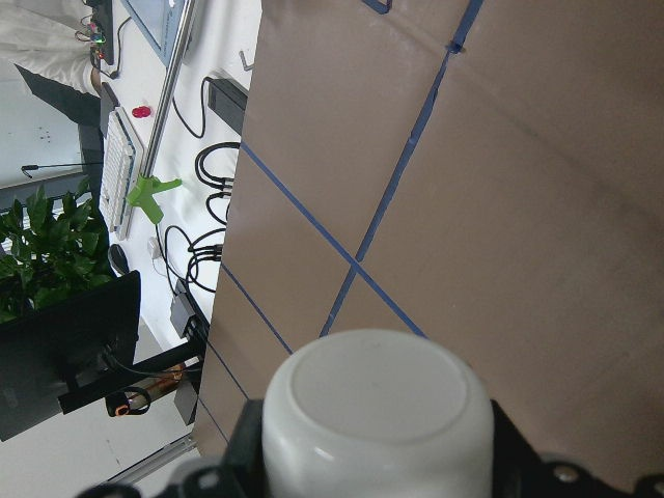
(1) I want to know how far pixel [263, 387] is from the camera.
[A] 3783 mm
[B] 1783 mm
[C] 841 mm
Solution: [C] 841 mm
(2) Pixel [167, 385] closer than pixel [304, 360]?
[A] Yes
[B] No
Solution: [B] No
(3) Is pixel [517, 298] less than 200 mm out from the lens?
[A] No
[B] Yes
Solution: [A] No
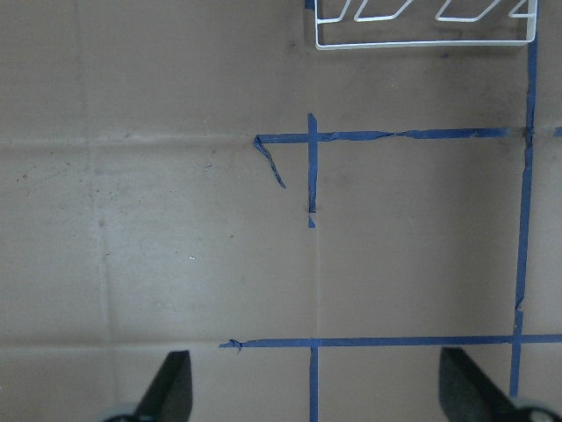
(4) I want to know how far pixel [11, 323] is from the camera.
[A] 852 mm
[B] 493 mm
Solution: [B] 493 mm
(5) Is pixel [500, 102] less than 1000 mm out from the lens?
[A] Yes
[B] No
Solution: [A] Yes
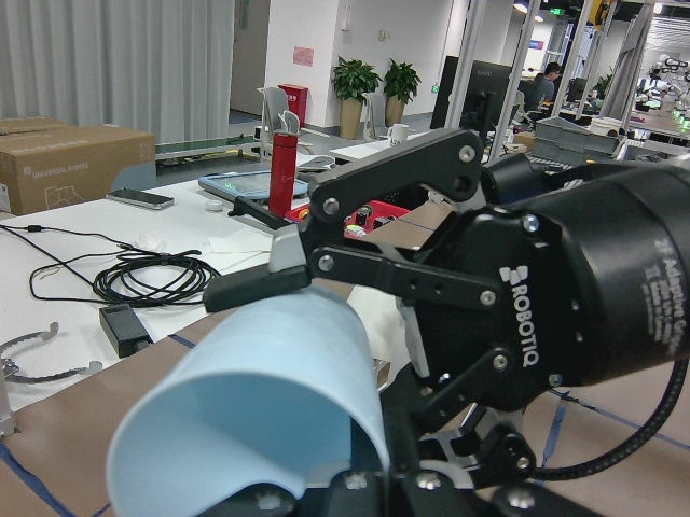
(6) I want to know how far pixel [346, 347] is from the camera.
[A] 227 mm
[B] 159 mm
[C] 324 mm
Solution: [B] 159 mm
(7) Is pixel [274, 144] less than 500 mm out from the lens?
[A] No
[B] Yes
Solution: [A] No
